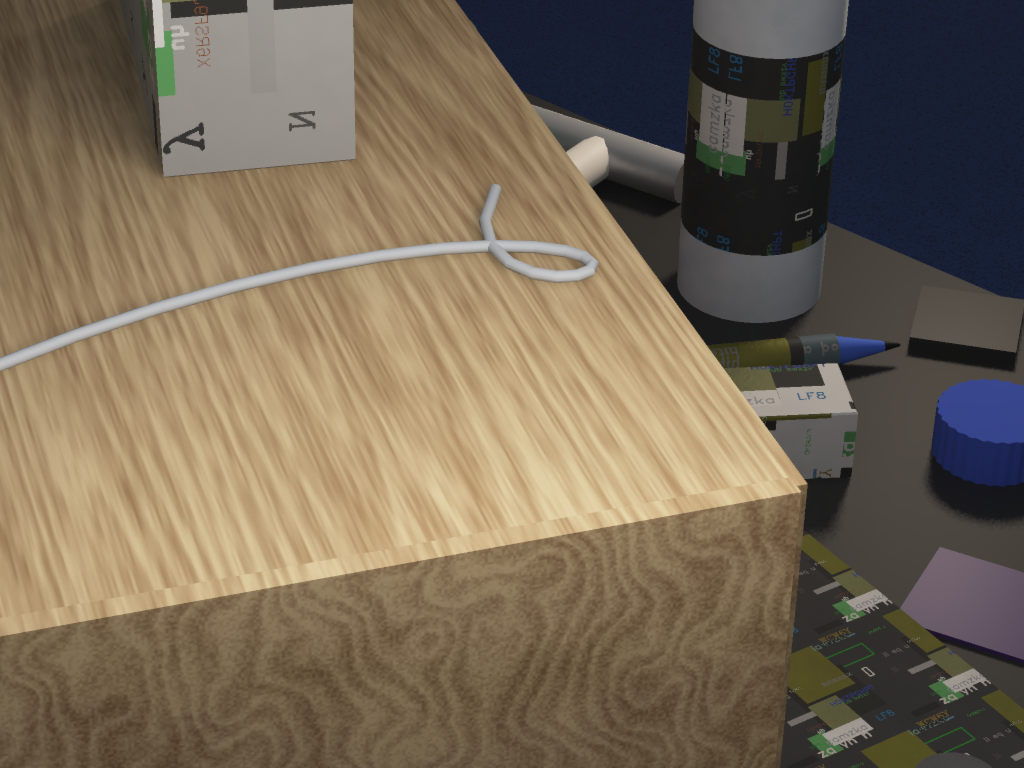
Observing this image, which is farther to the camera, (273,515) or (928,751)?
(928,751)

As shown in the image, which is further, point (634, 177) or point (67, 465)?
point (634, 177)

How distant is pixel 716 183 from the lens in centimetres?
127.9

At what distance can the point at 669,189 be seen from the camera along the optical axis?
4.618 feet

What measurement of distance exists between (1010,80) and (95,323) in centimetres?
253.2

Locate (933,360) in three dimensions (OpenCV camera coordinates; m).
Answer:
(0.213, -0.012, 1.286)

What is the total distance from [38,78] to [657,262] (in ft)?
1.770

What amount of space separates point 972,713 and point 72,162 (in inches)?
17.37

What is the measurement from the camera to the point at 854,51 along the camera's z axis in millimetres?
3200

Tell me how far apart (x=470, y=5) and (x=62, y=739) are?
271.3 cm

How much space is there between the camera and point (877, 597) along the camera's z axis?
3.613 ft

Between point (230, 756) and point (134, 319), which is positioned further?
point (134, 319)

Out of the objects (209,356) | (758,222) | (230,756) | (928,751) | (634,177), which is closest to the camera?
(230,756)

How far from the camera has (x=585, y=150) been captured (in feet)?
4.649

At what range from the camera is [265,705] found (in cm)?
66.2

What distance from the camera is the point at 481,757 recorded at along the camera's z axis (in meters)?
0.696

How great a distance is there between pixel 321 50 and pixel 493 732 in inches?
9.49

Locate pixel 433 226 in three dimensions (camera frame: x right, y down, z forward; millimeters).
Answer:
(-25, -50, 801)

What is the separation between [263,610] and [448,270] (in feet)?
0.549

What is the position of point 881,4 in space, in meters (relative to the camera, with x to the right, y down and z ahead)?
(0.483, -0.496, 3.321)

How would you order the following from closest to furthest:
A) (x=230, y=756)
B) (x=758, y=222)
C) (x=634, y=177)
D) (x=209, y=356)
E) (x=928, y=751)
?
(x=230, y=756) < (x=209, y=356) < (x=928, y=751) < (x=758, y=222) < (x=634, y=177)

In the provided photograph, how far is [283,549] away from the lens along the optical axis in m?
0.657

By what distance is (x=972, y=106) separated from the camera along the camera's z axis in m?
3.076
